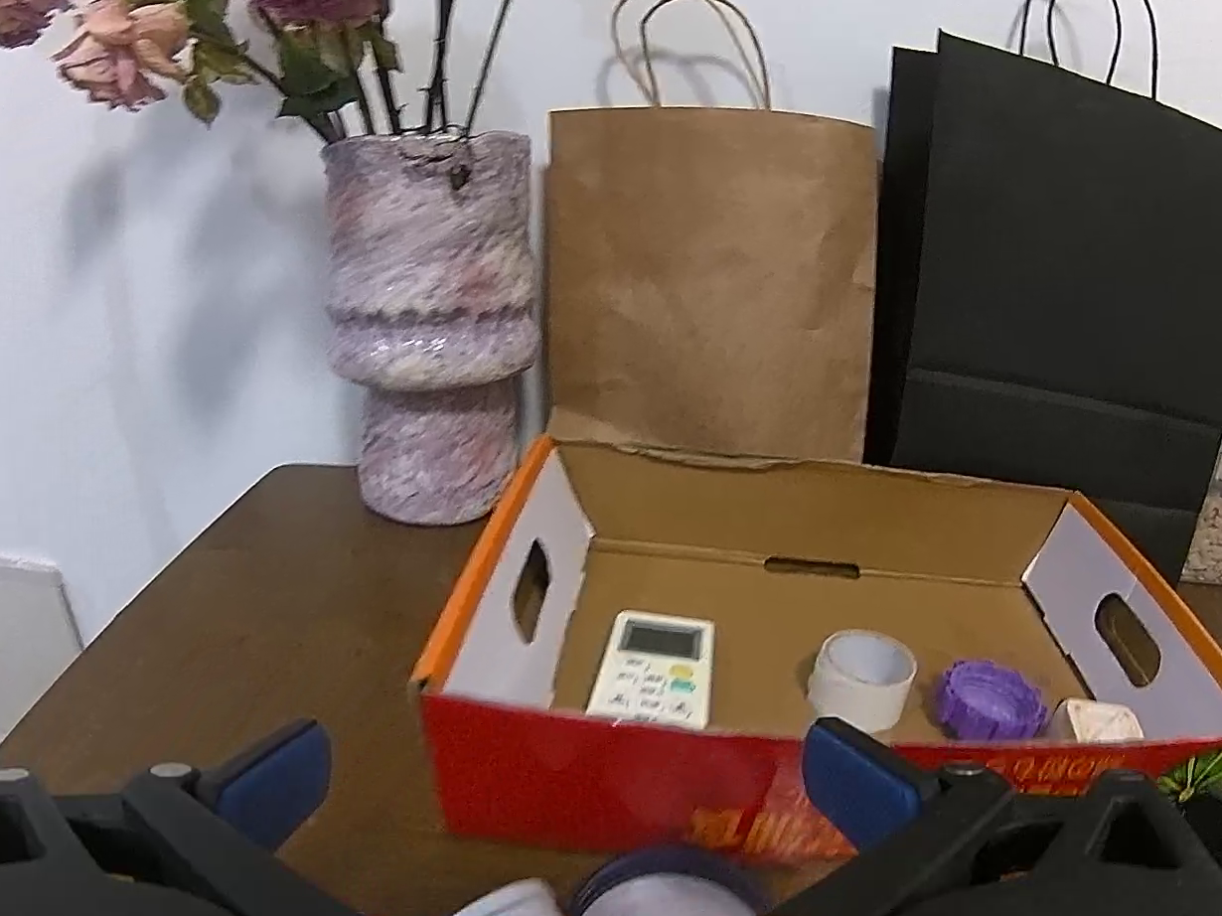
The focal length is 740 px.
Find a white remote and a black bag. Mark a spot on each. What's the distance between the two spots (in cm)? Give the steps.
White remote: at (653, 668), depth ≈ 32.0 cm
Black bag: at (1059, 275), depth ≈ 34.6 cm
Difference in the image plane ≈ 32.8 cm
Depth difference = 34.6 - 32.0 = 2.6 cm
Total distance = √(difference in the image plane² + depth difference²) = √(32.8² + 2.6²) = 32.9 cm
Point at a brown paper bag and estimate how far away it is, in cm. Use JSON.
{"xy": [711, 275], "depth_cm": 42.4}
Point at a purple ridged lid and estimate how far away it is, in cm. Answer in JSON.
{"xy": [992, 697], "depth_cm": 29.3}
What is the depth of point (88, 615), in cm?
73.2
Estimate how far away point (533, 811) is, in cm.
24.3
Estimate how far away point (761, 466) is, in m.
0.41
